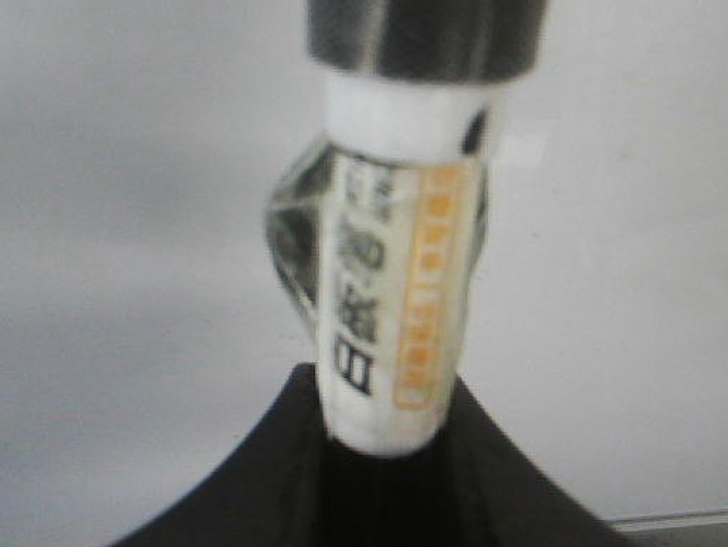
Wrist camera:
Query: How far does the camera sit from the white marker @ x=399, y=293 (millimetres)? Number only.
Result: 79
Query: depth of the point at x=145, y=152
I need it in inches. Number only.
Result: 6.0
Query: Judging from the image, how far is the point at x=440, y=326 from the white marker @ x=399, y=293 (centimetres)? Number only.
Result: 0.7
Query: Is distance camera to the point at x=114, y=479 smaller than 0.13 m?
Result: nope
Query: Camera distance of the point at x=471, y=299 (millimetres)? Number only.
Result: 203
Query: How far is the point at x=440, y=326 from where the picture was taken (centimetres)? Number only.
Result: 8.2
